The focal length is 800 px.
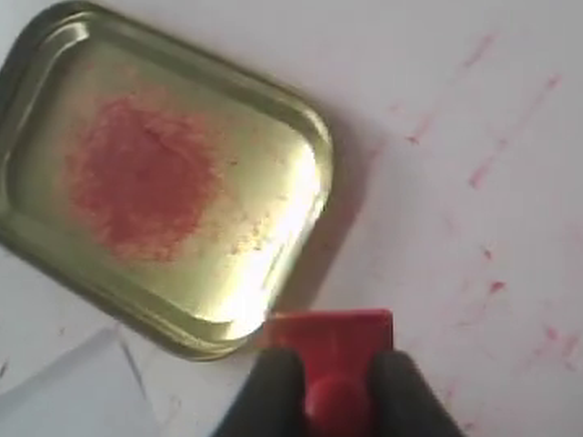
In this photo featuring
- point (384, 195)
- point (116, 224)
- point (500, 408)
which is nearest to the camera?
point (500, 408)

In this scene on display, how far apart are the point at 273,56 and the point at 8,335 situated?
129mm

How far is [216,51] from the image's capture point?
0.26 meters

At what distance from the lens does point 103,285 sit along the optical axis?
256 mm

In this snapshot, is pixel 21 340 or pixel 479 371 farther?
pixel 21 340

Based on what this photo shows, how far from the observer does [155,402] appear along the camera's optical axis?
246 millimetres

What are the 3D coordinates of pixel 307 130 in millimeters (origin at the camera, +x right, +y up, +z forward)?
(5, 26, 236)

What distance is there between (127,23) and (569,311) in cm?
17.0

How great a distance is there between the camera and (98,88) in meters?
0.28

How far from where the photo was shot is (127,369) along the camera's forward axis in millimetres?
252

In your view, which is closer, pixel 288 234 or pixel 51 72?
pixel 288 234

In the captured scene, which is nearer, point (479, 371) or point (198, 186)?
point (479, 371)

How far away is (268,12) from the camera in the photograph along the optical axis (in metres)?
0.26

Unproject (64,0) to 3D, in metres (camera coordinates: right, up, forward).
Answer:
(-0.081, 0.078, 0.293)

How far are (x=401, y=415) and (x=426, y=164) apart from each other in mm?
136

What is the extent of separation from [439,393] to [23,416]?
0.14 m

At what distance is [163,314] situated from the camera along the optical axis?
0.25 meters

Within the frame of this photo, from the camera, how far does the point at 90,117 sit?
0.27 meters

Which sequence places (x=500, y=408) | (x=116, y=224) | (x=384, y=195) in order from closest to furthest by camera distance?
1. (x=500, y=408)
2. (x=384, y=195)
3. (x=116, y=224)

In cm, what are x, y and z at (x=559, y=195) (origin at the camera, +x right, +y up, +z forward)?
(7.0, 0.6, 20.8)

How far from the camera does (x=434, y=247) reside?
21.9 centimetres

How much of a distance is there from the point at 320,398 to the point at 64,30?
0.709 ft

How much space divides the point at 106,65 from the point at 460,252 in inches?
5.39
